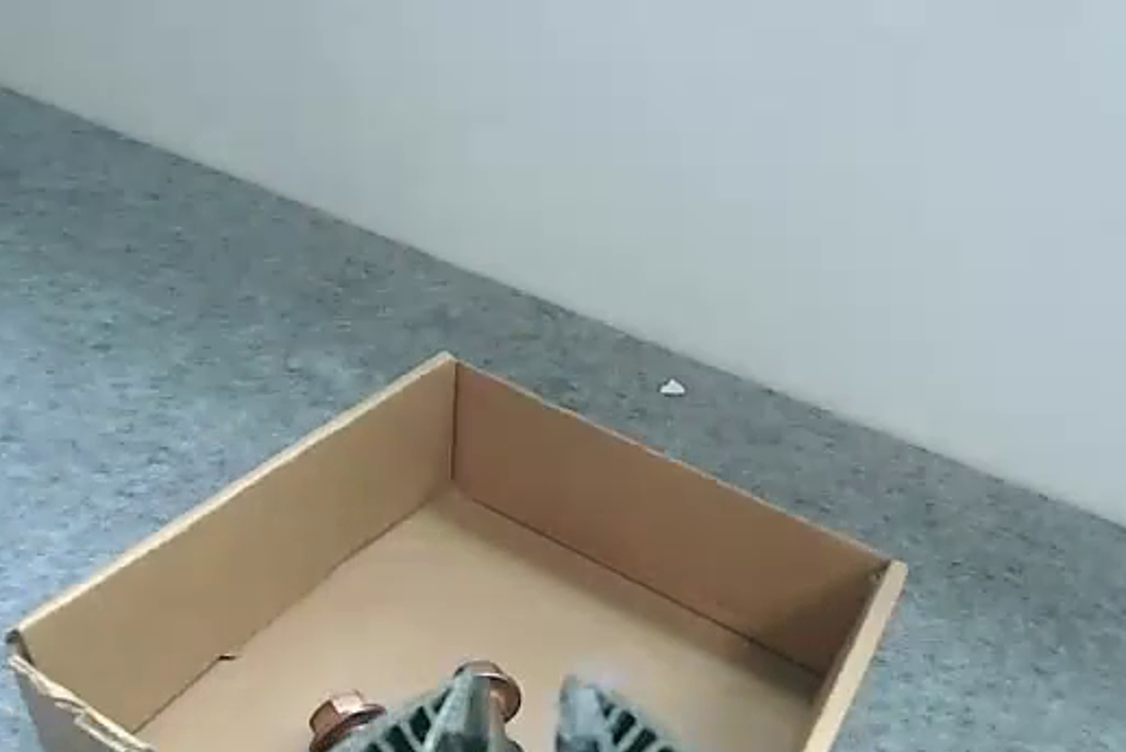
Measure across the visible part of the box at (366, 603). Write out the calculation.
Actual size ~ 20.5 cm
Edge pixels: (23, 622), (902, 575)
Size in pixels = sqrt((902 - 23)**2 + (622 - 575)**2) = 880 px
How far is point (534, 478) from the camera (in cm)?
30.8
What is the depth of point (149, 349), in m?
0.377
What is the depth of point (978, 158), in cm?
34.1
